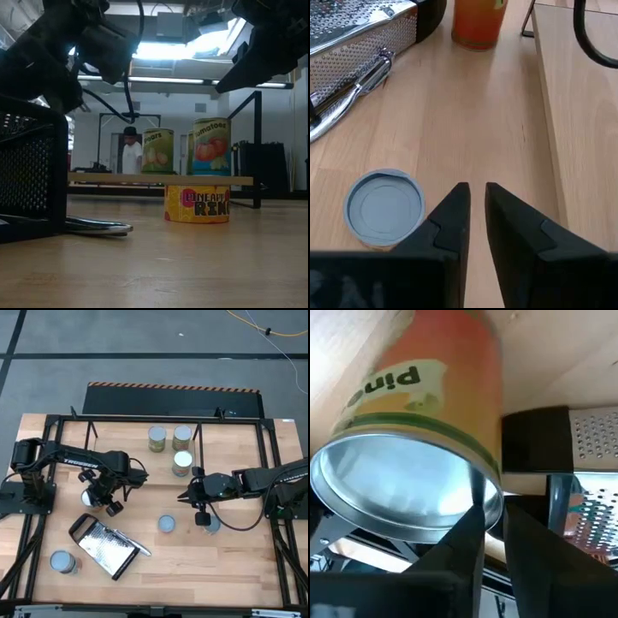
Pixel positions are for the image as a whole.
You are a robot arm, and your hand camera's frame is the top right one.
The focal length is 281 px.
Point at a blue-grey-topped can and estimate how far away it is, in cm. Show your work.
Location: (383, 208)
Endpoints: (353, 233), (415, 181)
Size in pixels = √((415 − 353)² + (233 − 181)²) = 81 px
True size ≈ 6.3 cm
Depth = focal length × true size ÷ size in pixels = 281 × 6.3 ÷ 81 = 21.9 cm
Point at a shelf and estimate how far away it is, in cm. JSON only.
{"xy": [605, 128], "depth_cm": 26.8}
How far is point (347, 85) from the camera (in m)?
0.308
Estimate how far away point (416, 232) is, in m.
0.068
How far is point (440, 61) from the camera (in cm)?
36.3
